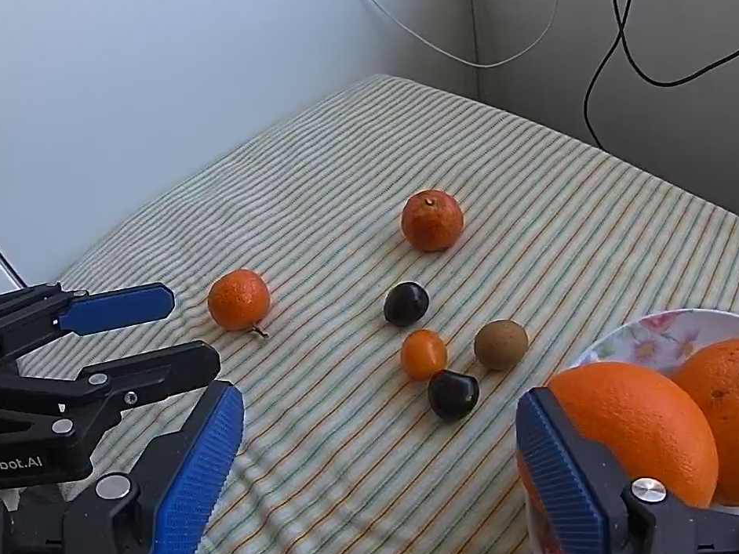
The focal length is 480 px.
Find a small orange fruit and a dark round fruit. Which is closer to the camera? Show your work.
Small orange fruit: pixel (431, 216), depth ~ 28.8 cm
Dark round fruit: pixel (452, 393), depth ~ 20.9 cm
Depths: 20.9 < 28.8
Closer: dark round fruit
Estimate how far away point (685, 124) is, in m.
0.431
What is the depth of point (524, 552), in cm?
16.8
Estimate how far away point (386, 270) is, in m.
0.298
